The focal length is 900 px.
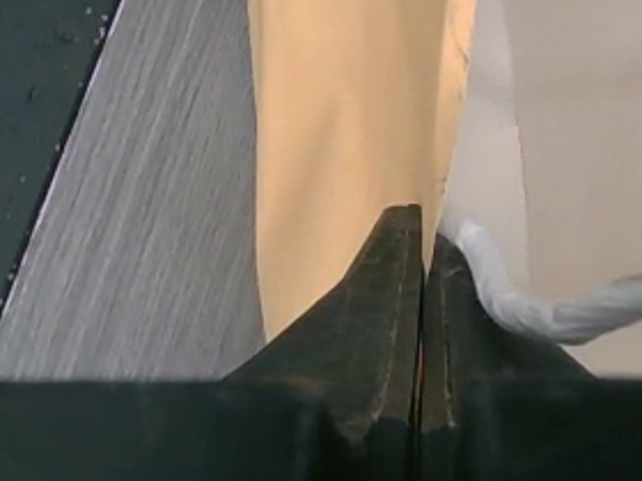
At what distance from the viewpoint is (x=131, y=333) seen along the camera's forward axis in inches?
14.48

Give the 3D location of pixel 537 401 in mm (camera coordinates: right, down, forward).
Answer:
(8, 6, 35)

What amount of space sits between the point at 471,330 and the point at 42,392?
6.3 centimetres

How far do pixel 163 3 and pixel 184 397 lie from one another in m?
0.35

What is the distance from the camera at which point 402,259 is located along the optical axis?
120 mm

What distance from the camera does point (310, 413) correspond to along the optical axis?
0.139 feet

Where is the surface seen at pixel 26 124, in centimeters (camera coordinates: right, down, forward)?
(-11.4, -4.6, 36.4)

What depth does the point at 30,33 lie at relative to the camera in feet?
1.19

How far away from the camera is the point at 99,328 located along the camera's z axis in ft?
1.20

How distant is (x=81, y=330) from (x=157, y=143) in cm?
7.8

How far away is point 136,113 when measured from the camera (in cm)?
36.9

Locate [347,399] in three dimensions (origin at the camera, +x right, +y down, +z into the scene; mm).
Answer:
(2, 13, 77)

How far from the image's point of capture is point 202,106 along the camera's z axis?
37.2 centimetres

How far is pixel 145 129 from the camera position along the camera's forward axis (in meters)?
0.37

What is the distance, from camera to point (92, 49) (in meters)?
0.37
